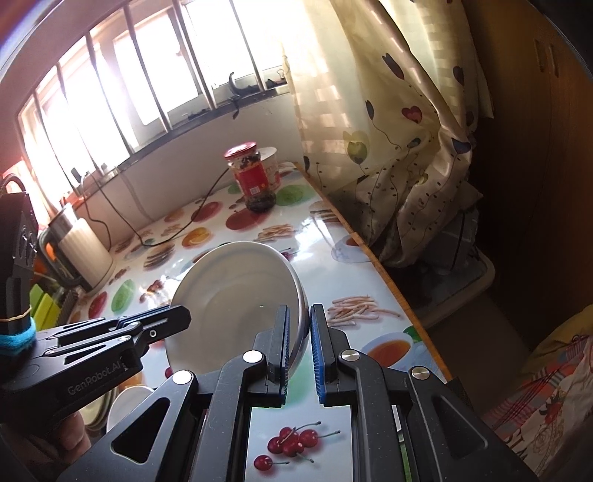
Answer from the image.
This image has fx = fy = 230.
i need the depth for the red-lidded jar
Answer in cm.
37.9 cm
From this vantage point, how far off is the white bowl at pixel column 233, row 291, in cm?
15.8 cm
How wide is the red-lidded jar from the gripper's point of view, in cm?
5.6 cm
